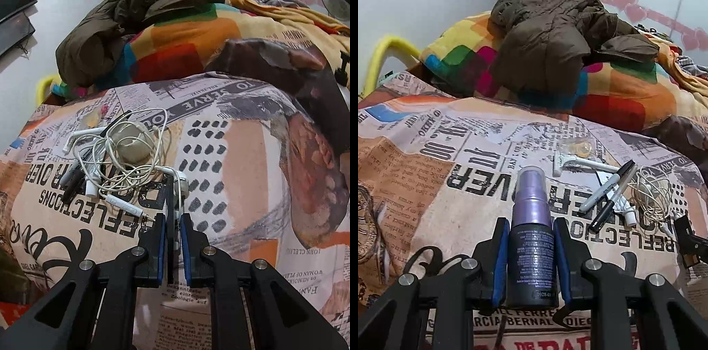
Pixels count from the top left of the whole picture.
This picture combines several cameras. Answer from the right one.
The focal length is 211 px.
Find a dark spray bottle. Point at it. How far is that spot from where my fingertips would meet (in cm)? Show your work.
Where the fingertips would meet: at (531, 226), depth ~ 13.1 cm
Dark spray bottle: at (531, 259), depth ~ 9.3 cm
Ahead = object depth - fingertip depth = 9.3 - 13.1 = -3.8 cm
Right of the fingertips ~ 0.0 cm
Down from the fingertips ~ 0.7 cm
Total distance = sqrt(ahead**2 + right**2 + down**2) = sqrt((-3.8)**2 + 0.0**2 + 0.7**2) = 3.9 cm
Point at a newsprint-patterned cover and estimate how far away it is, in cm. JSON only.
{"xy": [401, 169], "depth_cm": 27.4}
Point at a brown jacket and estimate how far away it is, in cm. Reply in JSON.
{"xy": [552, 43], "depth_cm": 33.3}
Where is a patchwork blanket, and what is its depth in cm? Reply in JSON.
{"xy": [607, 98], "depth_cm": 44.8}
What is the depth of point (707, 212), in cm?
27.1
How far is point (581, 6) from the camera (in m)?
0.421
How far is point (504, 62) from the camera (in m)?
0.388
